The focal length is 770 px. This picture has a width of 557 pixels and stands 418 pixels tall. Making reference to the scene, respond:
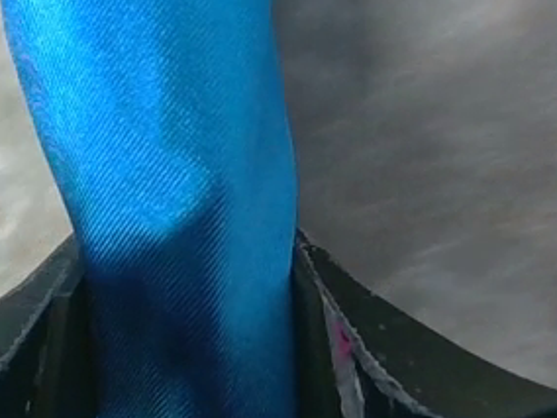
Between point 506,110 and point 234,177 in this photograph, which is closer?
point 234,177

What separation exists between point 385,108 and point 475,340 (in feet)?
0.157

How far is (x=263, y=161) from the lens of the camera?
0.356 ft

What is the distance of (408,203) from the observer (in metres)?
0.145

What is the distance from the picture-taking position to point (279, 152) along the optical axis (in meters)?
0.112

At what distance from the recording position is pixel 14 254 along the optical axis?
0.175m

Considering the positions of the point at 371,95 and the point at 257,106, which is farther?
the point at 371,95

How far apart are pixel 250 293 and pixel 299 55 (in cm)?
5.0

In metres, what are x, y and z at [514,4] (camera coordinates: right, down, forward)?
(0.038, -0.033, 0.126)

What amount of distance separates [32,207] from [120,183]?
0.072m

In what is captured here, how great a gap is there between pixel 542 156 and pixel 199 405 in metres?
0.071

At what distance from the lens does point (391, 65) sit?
0.135 m

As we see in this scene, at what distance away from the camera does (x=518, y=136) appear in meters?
0.135

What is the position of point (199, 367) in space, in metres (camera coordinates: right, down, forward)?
(-0.011, 0.022, 0.108)

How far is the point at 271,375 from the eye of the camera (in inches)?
4.46

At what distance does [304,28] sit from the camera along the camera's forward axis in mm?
137

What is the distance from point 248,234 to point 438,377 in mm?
35

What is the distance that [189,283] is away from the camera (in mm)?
105

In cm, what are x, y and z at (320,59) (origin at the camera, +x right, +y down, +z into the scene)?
(0.8, -2.7, 13.8)

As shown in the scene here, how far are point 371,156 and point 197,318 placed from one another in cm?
5.2

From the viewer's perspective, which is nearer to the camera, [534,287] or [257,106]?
[257,106]
